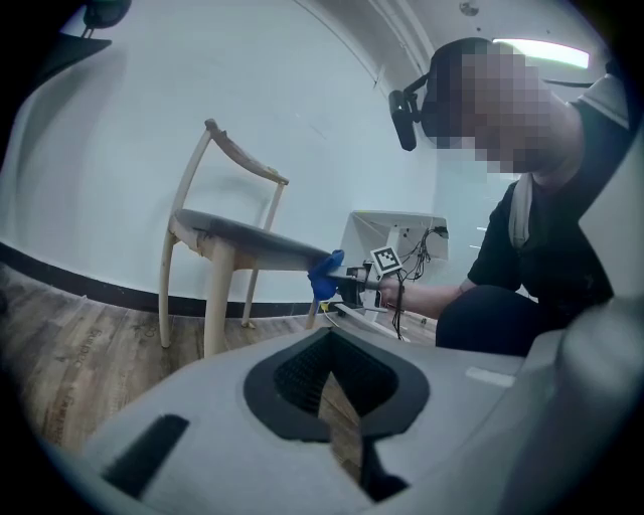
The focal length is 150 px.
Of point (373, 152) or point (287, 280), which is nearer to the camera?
point (287, 280)

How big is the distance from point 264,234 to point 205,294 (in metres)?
0.585

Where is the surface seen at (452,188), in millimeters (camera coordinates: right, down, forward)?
(1649, -893, 1548)

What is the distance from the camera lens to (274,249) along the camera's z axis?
0.227m

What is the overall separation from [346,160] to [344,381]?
113.3 centimetres

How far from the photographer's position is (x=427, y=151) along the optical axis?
70.93 inches

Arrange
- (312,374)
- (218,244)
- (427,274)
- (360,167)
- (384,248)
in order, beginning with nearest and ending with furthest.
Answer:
(312,374) < (218,244) < (384,248) < (360,167) < (427,274)

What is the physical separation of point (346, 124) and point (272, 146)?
626 mm

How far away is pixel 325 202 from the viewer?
2.917 feet

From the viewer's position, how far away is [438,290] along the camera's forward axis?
0.333 metres

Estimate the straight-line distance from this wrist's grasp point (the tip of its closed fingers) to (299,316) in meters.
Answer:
0.881

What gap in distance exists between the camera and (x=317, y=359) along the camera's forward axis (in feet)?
0.283

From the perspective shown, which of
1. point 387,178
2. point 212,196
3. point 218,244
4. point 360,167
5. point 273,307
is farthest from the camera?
point 387,178

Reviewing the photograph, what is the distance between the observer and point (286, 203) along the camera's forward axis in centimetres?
72.5

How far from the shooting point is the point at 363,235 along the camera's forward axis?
1224mm

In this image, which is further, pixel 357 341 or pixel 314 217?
pixel 314 217

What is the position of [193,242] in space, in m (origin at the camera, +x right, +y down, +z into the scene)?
(-0.211, -0.022, 0.196)

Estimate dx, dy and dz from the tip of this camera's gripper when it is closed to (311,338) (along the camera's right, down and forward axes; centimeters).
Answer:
(-1.8, 0.0, -1.8)

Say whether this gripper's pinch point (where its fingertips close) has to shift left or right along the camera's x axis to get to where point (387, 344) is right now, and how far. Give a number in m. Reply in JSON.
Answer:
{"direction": "right", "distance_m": 0.030}

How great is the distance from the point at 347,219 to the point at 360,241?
0.250 metres

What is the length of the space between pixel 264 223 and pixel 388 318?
1416 millimetres

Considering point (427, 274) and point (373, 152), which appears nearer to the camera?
point (373, 152)

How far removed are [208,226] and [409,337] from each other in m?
1.400

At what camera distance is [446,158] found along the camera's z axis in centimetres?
161.3

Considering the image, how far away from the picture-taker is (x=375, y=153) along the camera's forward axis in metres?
1.127

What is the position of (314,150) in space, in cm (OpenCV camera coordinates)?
(-6.7, -60.5, 75.7)

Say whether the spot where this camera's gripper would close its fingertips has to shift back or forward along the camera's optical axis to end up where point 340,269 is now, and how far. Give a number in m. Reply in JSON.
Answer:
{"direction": "forward", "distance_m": 0.269}
